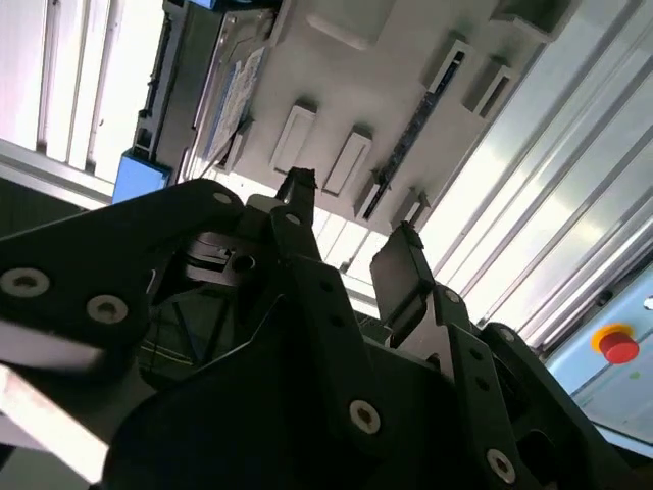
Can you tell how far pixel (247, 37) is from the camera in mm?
about 186 mm

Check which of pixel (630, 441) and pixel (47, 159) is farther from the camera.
pixel (630, 441)

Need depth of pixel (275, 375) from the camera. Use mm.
about 74 mm

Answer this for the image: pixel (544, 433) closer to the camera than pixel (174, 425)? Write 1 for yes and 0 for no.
0

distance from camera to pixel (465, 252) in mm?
about 375 mm

